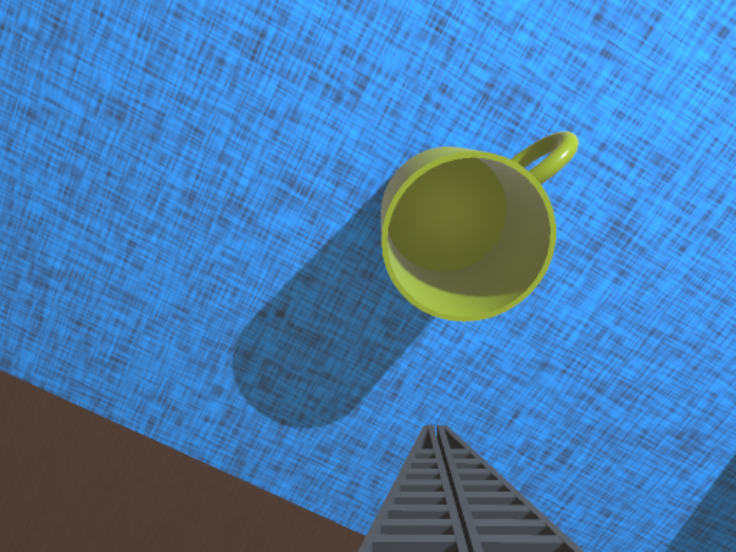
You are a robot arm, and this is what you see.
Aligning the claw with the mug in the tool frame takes 2 inches to the right and 1 inch up.
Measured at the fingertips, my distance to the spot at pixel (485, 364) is 9 inches.
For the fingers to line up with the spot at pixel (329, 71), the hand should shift 2 inches to the left.
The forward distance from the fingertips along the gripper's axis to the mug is 8 inches.
